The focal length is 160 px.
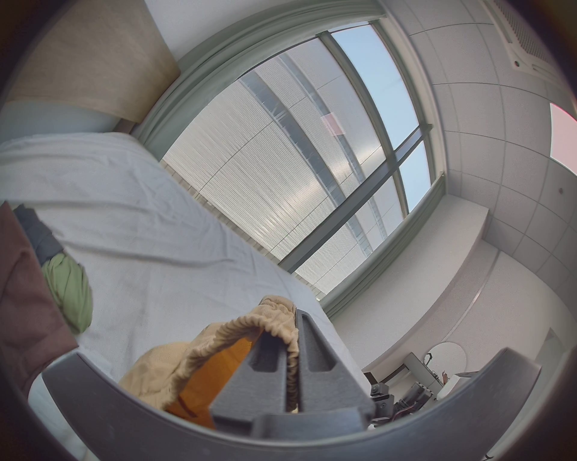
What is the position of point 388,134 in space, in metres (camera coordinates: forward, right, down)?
(1.272, 1.036, -0.992)

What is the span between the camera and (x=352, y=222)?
5.061ft

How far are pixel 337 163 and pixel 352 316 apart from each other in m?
1.81

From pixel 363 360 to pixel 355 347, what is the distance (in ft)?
0.63

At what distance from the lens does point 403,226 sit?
169.8cm

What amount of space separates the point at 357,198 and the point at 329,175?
36.6 centimetres

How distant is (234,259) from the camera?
2.484ft

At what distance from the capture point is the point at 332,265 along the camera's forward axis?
5.547 ft

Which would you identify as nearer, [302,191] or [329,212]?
[302,191]

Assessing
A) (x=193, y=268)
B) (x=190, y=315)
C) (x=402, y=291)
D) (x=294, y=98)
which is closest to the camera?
(x=190, y=315)

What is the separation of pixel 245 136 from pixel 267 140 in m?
0.17

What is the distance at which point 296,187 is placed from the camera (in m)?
1.28

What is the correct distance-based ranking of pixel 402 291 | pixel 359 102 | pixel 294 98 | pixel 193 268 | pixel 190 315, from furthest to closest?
pixel 402 291 > pixel 359 102 > pixel 294 98 > pixel 193 268 > pixel 190 315

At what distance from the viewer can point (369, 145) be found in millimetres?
1347

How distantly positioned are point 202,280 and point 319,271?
53.76 inches

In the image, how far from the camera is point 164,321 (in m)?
0.25

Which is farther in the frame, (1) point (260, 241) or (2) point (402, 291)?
(2) point (402, 291)

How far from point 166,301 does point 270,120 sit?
120.9 cm

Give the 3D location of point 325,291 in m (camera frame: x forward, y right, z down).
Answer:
(1.828, 0.460, 0.752)

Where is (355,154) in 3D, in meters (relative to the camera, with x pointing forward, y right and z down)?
(1.342, 0.655, -0.739)

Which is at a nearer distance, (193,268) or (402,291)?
(193,268)

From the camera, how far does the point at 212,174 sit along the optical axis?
1.00 metres

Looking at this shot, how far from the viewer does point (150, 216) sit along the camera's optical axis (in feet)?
1.39
